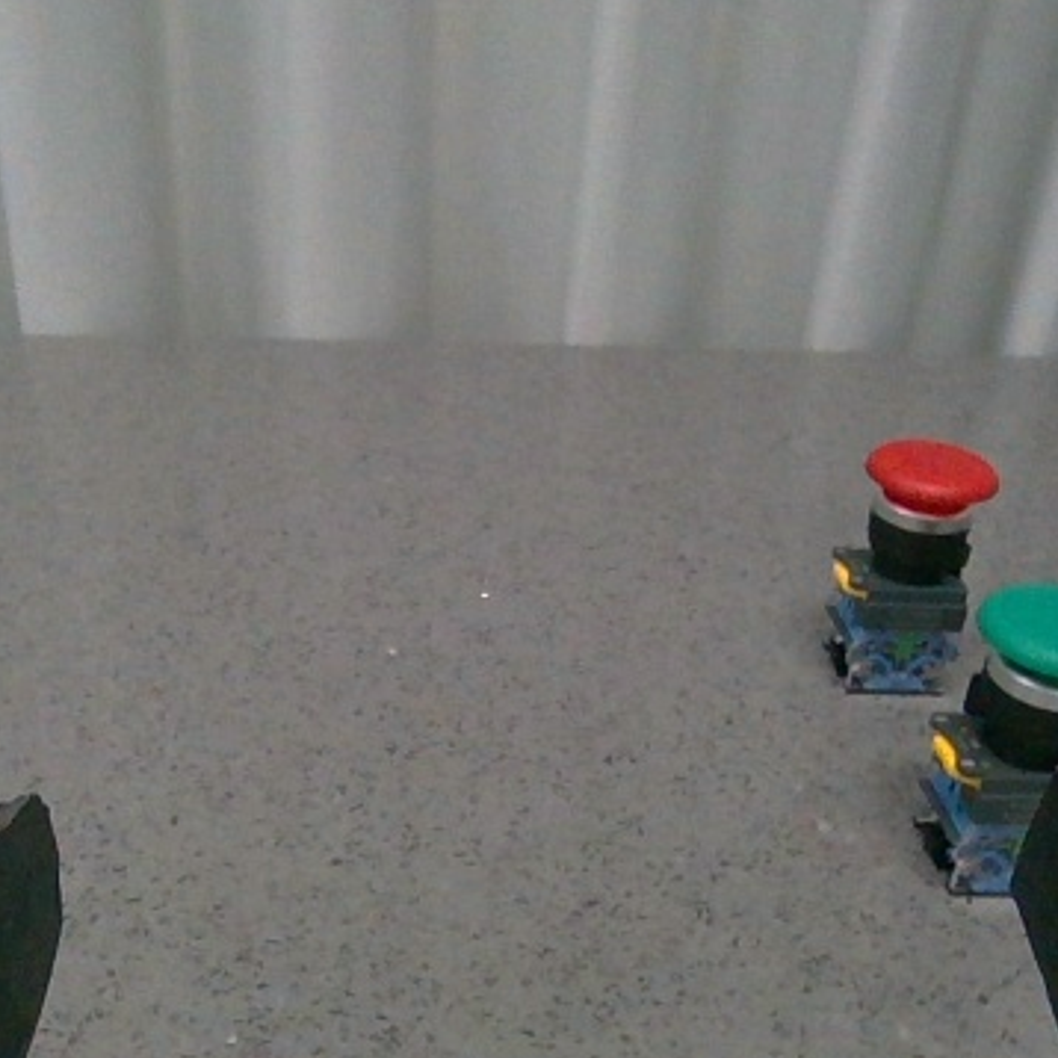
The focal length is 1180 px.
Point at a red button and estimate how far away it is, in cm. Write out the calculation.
Position in the image: (929, 477)
Edges: (867, 462), (993, 493)
Size in pixels = √((993 - 867)² + (493 - 462)²) = 130 px
True size ≈ 3.6 cm
Distance from the camera = focal length · true size / size in pixels = 1180 · 3.6 / 130 = 32.7 cm
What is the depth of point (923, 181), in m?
0.641
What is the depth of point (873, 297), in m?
0.665
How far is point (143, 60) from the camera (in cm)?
62.6
